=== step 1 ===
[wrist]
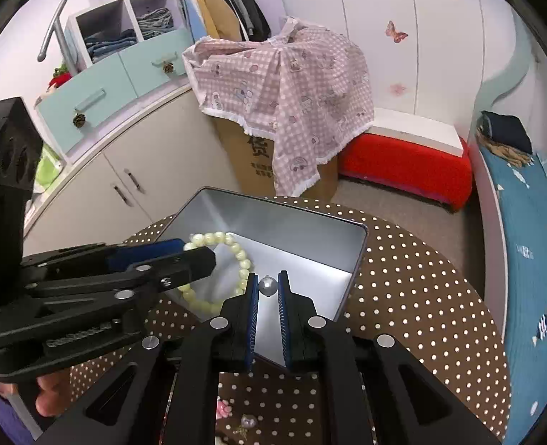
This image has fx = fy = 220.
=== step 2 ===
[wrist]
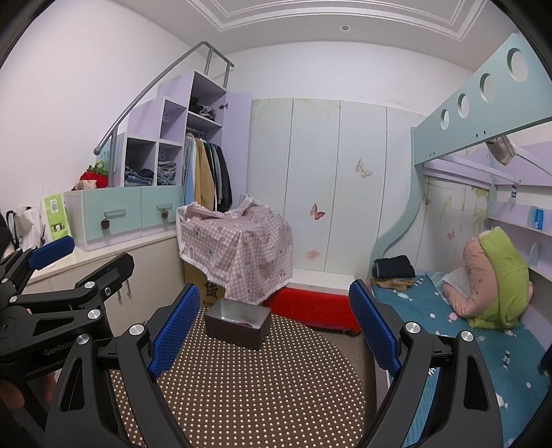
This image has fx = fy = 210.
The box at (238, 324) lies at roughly 0.44m from the camera.
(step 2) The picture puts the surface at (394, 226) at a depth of 1.53m.
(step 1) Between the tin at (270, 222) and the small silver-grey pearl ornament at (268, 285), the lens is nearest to the small silver-grey pearl ornament.
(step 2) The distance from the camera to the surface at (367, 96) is 1.43m.
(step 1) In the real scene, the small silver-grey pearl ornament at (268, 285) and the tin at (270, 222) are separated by 0.06m, point to point.
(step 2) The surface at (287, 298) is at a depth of 1.54m.
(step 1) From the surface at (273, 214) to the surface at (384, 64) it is 1.32m.
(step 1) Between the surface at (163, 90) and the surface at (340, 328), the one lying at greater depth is the surface at (163, 90).
